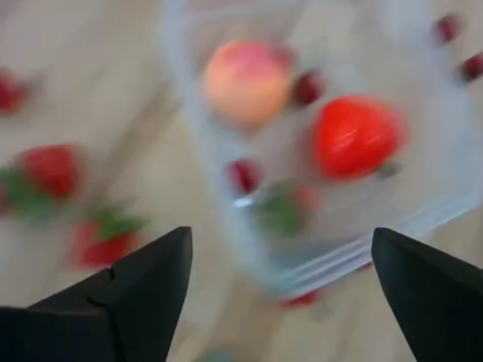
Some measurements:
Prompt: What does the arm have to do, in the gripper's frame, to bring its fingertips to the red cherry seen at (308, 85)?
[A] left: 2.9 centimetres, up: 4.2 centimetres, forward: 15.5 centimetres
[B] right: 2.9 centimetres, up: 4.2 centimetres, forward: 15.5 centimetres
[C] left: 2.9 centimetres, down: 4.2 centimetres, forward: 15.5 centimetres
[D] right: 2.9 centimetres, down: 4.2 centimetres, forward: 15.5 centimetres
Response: [B]

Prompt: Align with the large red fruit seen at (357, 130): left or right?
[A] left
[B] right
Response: [B]

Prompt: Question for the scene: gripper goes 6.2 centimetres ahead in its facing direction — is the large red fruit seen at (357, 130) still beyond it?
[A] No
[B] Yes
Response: [B]

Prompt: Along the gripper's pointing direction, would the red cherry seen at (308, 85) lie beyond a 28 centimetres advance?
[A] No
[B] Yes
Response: [A]

